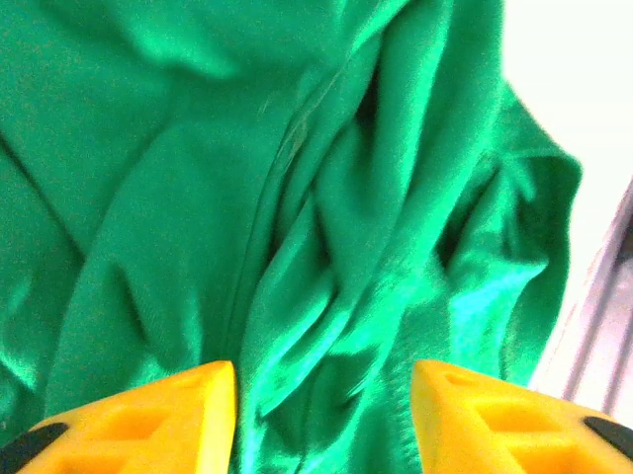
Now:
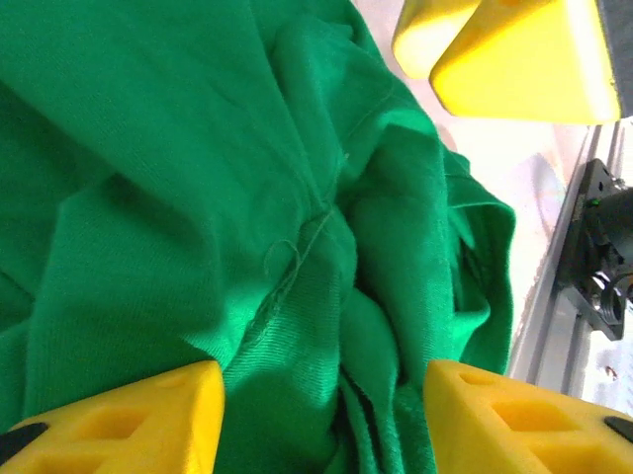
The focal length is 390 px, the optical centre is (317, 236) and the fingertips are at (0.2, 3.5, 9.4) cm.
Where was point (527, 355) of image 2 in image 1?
[580, 329]
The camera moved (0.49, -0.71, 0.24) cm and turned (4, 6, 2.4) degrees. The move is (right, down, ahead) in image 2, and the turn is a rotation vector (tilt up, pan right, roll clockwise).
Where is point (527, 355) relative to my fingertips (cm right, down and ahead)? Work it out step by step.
Same point in image 1: (580, 329)
Lens distortion: small
Without the rotation = (580, 329) rotated by (-4, -6, -2.4) degrees = (532, 342)
Shift in y = 342 - 355 = -13 px
Pixels from centre = 342 - 236 = 106 px
Depth = (focal length * move down - pixels from centre * move ahead) / shift = (390 * (-0.71) - 106 * 0.24) / (-13) = (-276.9 - 25.44) / (-13) = -302.34 / (-13) = 23.3 cm
Right of the camera: about 12.8 cm
Down from the camera: about 7.1 cm
From the fingertips = (right, down, depth) - fingertips = (12.8, 7.1, 23.3) - (0.2, 3.5, 9.4) = (12.6, 3.6, 13.9) cm
If I closed now, would that point be between the fingertips? no
